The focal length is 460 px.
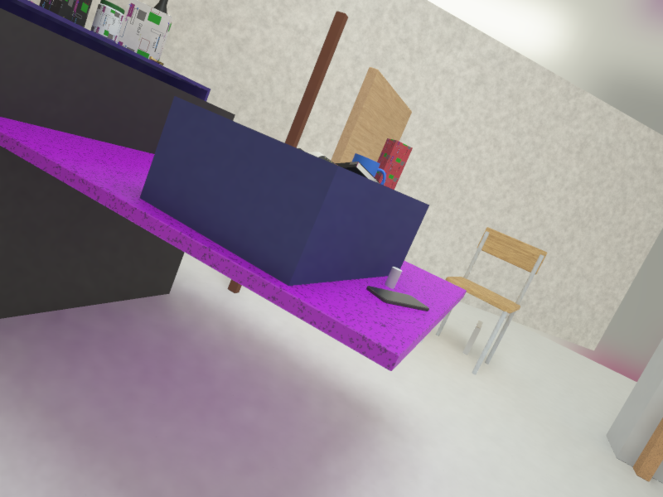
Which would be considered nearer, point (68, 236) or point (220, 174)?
point (220, 174)

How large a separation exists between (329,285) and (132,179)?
1.848 feet

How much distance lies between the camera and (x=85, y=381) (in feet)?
4.265

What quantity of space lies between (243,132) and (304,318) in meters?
0.357

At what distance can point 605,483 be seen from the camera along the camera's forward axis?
2.069 meters

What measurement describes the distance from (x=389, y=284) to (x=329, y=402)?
32.52 inches

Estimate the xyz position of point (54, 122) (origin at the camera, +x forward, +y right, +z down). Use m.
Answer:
(1.293, -0.782, -0.357)

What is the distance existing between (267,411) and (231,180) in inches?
37.52

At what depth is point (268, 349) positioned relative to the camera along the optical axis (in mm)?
1976

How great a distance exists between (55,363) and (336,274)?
93.4 centimetres

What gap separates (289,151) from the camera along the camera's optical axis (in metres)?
0.791

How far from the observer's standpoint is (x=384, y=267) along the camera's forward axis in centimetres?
118.9

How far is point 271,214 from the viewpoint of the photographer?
804 millimetres

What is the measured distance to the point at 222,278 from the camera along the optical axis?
2.592 meters

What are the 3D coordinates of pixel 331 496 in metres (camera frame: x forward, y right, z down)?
(1.261, 0.001, 0.683)

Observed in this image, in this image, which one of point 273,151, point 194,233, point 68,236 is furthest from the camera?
point 68,236

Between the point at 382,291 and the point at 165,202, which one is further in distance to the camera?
the point at 382,291

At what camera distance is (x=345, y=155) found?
99.89 inches

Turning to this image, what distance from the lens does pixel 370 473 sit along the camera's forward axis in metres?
1.432

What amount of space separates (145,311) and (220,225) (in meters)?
1.172

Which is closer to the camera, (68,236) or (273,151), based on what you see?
(273,151)

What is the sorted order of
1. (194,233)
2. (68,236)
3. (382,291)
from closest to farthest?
(194,233) → (382,291) → (68,236)

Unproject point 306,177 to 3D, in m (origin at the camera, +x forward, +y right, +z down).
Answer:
(0.775, -0.043, -0.120)
